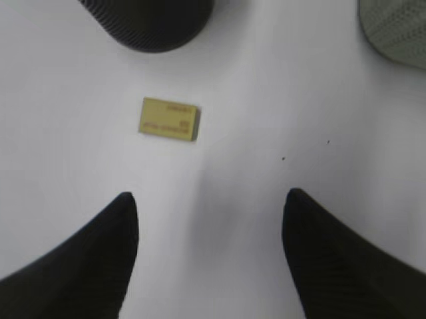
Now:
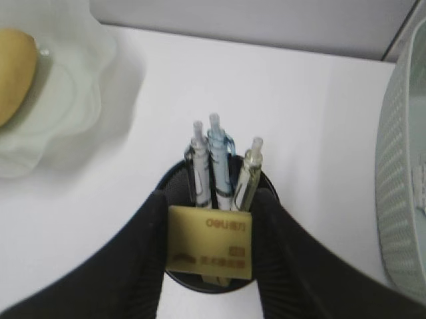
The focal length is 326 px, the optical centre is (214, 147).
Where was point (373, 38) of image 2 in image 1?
out of view
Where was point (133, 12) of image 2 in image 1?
out of view
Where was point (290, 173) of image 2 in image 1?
out of view
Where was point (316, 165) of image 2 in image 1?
out of view
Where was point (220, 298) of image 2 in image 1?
[149, 65]
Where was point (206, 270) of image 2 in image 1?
moved
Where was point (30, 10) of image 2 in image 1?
out of view
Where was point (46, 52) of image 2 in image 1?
out of view
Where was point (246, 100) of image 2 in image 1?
out of view
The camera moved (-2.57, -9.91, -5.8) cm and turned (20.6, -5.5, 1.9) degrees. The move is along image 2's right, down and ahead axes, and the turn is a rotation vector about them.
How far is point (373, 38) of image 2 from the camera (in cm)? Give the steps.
In image 1: out of view, so can't triangulate
Depth by eye ≈ 32.4 cm
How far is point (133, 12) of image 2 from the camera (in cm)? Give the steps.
In image 1: out of view, so can't triangulate
Depth by eye ≈ 36.7 cm
